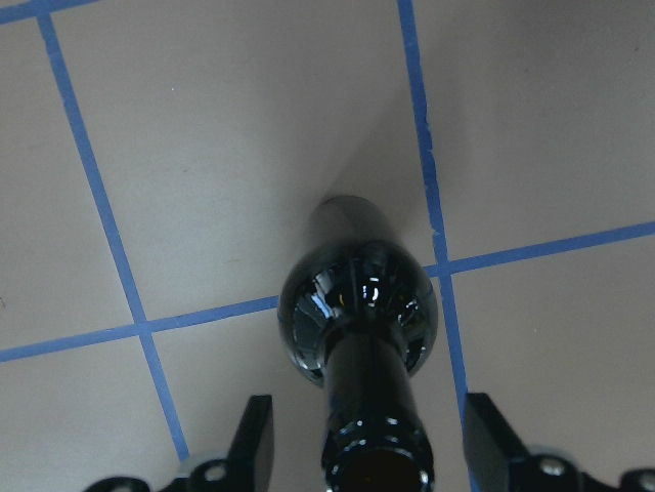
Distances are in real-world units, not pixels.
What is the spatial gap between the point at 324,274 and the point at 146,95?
0.217m

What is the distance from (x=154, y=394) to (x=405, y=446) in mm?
326

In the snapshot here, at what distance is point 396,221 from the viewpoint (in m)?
0.353

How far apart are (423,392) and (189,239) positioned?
0.734ft

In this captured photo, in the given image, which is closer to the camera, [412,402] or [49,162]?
[412,402]

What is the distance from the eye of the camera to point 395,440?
119mm

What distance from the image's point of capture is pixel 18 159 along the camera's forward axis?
34.2cm

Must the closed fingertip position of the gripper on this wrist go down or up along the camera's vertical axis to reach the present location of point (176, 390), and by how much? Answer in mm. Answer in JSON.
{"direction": "down", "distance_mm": 61}

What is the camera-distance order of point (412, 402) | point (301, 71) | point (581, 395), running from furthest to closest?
1. point (581, 395)
2. point (301, 71)
3. point (412, 402)

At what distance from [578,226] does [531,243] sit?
0.037 metres

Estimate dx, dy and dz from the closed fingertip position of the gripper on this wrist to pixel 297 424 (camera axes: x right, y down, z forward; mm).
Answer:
(-41, 93, 238)

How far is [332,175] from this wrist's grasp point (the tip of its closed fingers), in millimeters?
215

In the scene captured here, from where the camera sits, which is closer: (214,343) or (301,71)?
(301,71)

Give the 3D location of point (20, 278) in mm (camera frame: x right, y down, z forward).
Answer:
(-241, 26, 365)

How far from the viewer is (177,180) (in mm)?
346

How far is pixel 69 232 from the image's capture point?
0.356 meters

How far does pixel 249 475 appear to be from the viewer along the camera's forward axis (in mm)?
109

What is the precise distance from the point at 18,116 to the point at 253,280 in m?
0.203

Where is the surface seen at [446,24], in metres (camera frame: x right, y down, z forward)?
(0.077, -0.149, 0.319)

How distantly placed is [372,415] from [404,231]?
241mm

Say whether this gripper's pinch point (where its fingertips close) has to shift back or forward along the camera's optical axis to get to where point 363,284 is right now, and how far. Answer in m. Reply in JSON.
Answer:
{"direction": "forward", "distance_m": 0.032}

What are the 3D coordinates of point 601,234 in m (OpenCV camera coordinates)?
(0.203, -0.008, 0.356)

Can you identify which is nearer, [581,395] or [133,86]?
[133,86]

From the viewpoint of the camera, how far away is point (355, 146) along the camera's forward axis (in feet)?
1.115

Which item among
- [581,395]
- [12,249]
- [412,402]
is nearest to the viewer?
[412,402]

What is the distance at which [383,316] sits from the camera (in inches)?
7.35

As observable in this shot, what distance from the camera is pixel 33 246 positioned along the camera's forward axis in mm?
359
